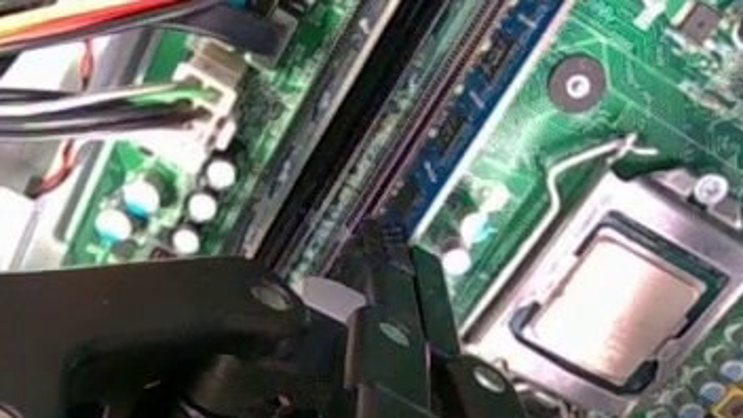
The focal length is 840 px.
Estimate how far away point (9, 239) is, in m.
0.203
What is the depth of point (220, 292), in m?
0.114
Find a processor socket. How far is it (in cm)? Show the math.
Pixel: (613, 290)
Opposite edges: (530, 385), (689, 204)
Apparent size = √((689 - 530)² + (385 - 204)²) = 241 px
True size ≈ 5.6 cm
Depth = focal length × true size / apparent size = 840 × 5.6 / 241 = 19.5 cm
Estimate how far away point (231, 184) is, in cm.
17.8
